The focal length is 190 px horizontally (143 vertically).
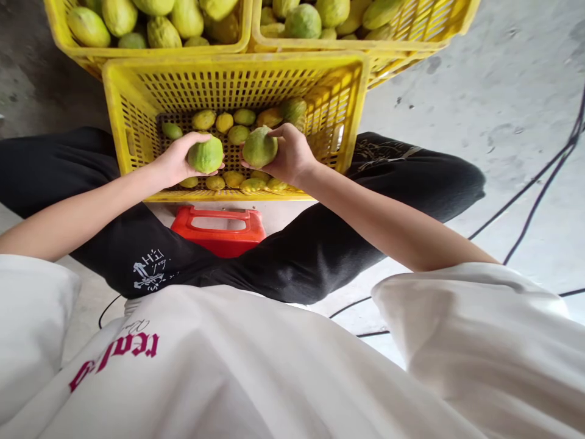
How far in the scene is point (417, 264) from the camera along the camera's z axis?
10.41 inches

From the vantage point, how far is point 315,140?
22.18 inches

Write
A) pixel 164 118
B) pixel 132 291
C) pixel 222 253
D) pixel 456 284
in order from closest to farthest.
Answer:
pixel 456 284, pixel 132 291, pixel 222 253, pixel 164 118

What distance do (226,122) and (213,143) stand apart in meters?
0.35

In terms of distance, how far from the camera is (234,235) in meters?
0.46

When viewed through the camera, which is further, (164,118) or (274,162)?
(164,118)

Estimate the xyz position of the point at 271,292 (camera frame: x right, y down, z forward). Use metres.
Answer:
(-0.034, 0.162, 0.326)

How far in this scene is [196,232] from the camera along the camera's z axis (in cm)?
42.1

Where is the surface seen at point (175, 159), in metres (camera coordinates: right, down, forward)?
(-0.152, -0.110, 0.222)

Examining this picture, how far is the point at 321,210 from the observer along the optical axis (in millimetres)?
346

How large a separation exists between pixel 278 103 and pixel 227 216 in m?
0.43

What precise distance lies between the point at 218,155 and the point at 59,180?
21.9 cm

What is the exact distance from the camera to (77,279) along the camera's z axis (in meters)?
0.14

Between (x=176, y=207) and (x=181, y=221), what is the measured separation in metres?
0.20

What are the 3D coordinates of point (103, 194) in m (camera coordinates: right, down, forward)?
(-0.219, -0.041, 0.165)

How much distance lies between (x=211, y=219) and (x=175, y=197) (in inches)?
11.87

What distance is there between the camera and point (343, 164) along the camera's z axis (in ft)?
1.52

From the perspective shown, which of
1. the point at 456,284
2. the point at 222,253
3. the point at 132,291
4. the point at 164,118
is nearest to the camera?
the point at 456,284

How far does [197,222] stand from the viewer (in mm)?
629

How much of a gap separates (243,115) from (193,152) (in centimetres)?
36.9

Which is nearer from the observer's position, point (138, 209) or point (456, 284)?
point (456, 284)

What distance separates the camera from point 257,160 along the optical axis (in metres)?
0.29
